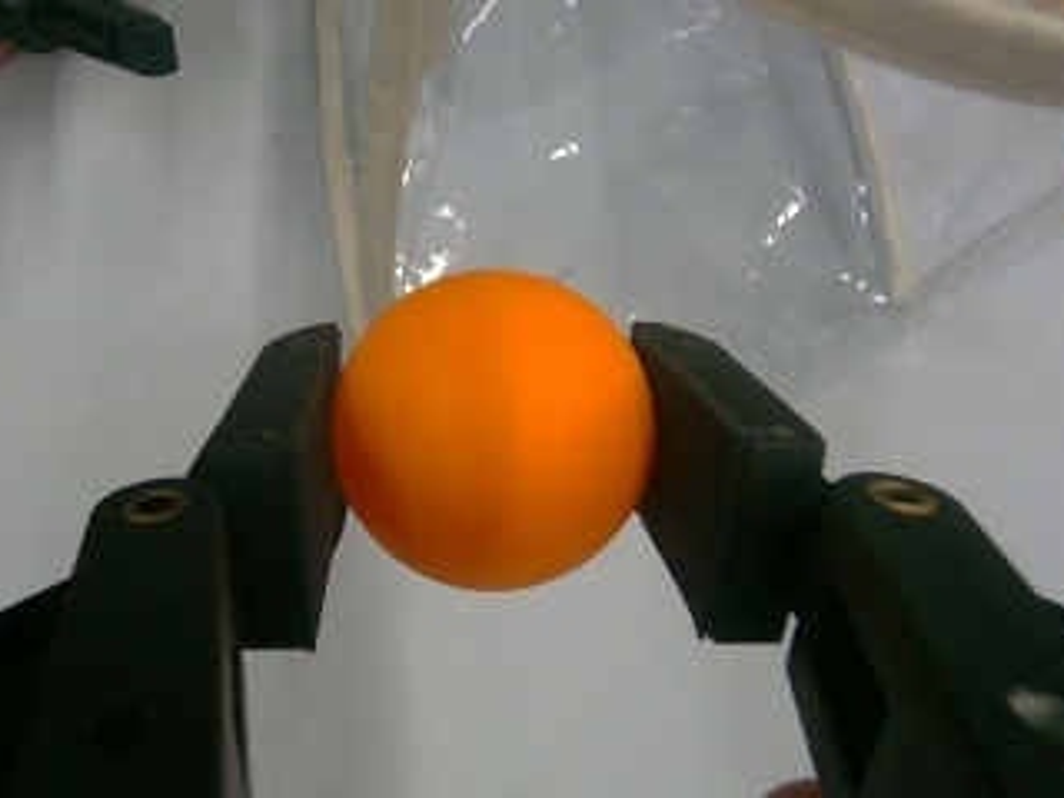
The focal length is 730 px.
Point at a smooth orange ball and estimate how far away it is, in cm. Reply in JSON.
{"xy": [490, 407], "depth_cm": 8.7}
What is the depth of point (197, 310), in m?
0.30
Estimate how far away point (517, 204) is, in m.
0.31
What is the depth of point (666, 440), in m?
0.09
